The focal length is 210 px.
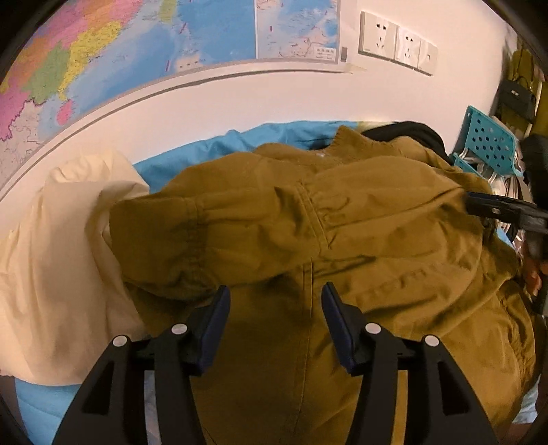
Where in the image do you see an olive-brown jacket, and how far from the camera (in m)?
(308,239), 0.153 m

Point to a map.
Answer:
[137,44]

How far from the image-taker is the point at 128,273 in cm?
12.6

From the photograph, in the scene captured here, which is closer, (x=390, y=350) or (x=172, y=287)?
(x=390, y=350)

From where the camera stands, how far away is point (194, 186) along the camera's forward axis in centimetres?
14.4

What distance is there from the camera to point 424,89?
1.087 ft

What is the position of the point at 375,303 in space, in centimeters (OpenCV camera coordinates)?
(7.5, 5.2, 14.0)

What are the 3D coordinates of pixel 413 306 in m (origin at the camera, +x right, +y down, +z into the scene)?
(0.111, 0.059, 0.135)

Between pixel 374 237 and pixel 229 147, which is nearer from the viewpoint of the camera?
pixel 374 237

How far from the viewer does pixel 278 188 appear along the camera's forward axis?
0.542ft

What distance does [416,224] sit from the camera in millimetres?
168

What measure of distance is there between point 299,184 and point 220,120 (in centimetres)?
19.6

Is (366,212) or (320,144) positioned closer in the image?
(366,212)

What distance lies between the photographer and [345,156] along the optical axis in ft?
0.84

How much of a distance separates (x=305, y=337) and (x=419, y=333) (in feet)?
0.32

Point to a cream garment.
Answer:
(58, 246)

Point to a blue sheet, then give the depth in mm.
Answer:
[239, 147], 296 mm

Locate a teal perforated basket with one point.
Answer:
[489, 140]

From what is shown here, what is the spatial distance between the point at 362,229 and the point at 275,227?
0.07m

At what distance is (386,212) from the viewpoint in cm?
16.3

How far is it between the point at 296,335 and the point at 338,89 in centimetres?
37.9

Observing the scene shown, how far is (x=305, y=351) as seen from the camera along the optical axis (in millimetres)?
126
